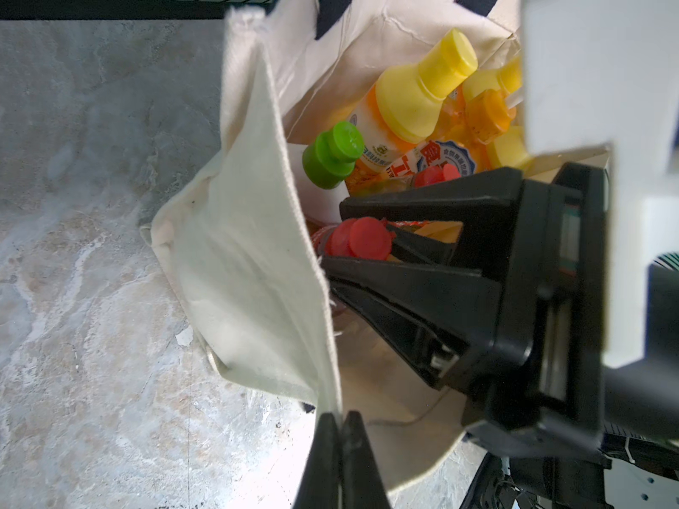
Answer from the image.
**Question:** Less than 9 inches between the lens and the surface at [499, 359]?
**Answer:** yes

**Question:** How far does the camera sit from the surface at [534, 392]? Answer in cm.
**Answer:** 9 centimeters

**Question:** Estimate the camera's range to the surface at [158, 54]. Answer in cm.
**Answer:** 32 centimeters

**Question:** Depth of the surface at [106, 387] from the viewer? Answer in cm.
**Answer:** 24 centimeters

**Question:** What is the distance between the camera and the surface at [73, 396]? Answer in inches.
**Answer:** 9 inches

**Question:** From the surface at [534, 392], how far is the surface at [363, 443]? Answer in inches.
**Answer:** 2 inches

